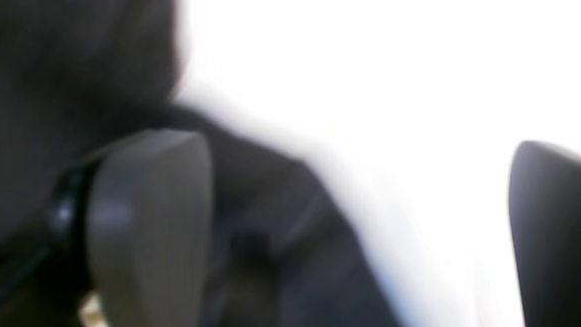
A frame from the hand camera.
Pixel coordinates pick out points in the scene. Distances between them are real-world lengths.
What is the Euclidean distance between point [535, 10] and point [4, 103]? A straight line from point [535, 10] to point [4, 103] would be 17.5 centimetres long.
Tell me how far into the scene point [314, 313] sits, measured from the camera. From the viewpoint of this photo, point [314, 313] is 16.2 centimetres away.
In three-dimensional space, how far apart are point [520, 78] and point [314, 313]? The actual distance between point [520, 78] and point [314, 313] is close to 10.5 centimetres.
What's the as-the-crow-flies distance from point [109, 31] to point [218, 85]? The real-world distance between point [109, 31] and point [218, 85] is approximately 3.7 centimetres.
What depth does the camera see point [520, 78] at? The camera depth at point [520, 78] is 18.5 centimetres.
Estimate how far from the lens point [4, 103] is. In this image, the depth of point [4, 103] is roughly 17.9 centimetres.
Please tell me the depth of point [535, 10] as seen from the camera. The camera sees point [535, 10] at a depth of 19.2 centimetres.
How far into the scene is point [212, 23], counting from the camera? Point [212, 23] has a depth from the camera of 19.0 centimetres.
